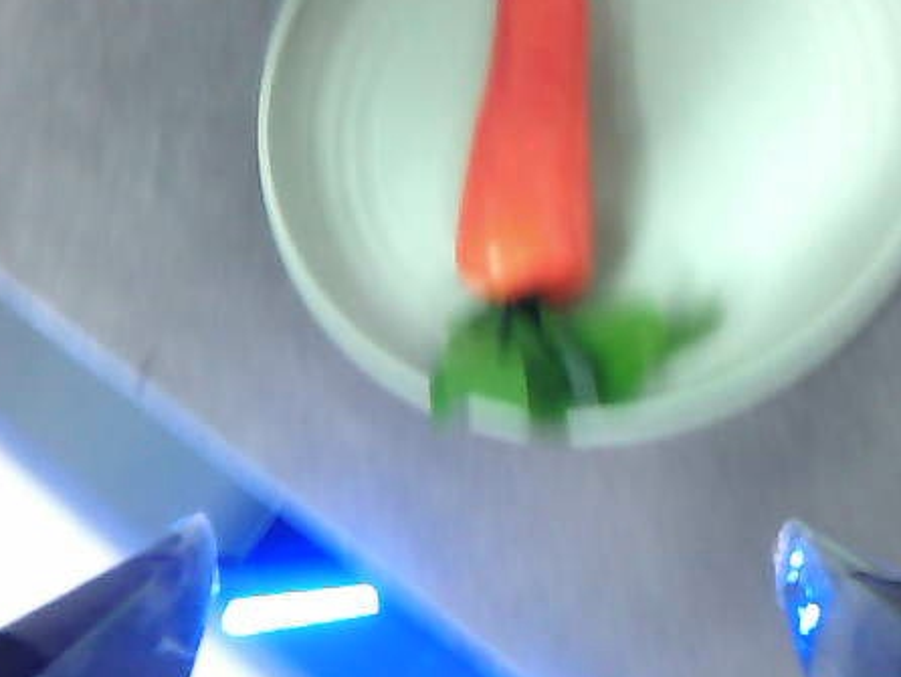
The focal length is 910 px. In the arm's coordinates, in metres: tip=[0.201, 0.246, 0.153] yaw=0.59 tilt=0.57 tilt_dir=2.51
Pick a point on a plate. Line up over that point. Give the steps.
Plate: pixel (778, 67)
Where the gripper would land: (598, 533)
Offset right in the image ~ 0.055 m
Offset up in the image ~ 0.139 m
Image right, in the arm's axes = (cos(yaw), sin(yaw)) = (cos(0.59), sin(0.59)) = (0.831, 0.556)
Image up, in the arm's axes = (-sin(yaw), cos(yaw)) = (-0.556, 0.831)
Move = offset right * image right + offset up * image up = 0.055 * (0.831, 0.556) + 0.139 * (-0.556, 0.831) = (-0.032, 0.146) m
Target = tip + move = (0.201, 0.246) + (-0.032, 0.146) = (0.169, 0.392) m
Length of the move = sqrt((-0.032)**2 + 0.146**2) = 0.149 m
Lined up before moving (within 0.02 m)? 0.149 >= 0.02, so no
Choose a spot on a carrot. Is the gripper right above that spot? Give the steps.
Carrot: pixel (528, 195)
Where the gripper would land: (598, 533)
Offset right in the image ~ -0.015 m
Offset up in the image ~ 0.092 m
Image right, in the arm's axes = (cos(yaw), sin(yaw)) = (cos(0.59), sin(0.59)) = (0.831, 0.556)
Image up, in the arm's axes = (-sin(yaw), cos(yaw)) = (-0.556, 0.831)
Move = offset right * image right + offset up * image up = -0.015 * (0.831, 0.556) + 0.092 * (-0.556, 0.831) = (-0.064, 0.068) m
Target = tip + move = (0.201, 0.246) + (-0.064, 0.068) = (0.137, 0.314) m
Length of the move = sqrt((-0.064)**2 + 0.068**2) = 0.093 m
Lined up (within 0.02 m)? 0.093 >= 0.02, so no
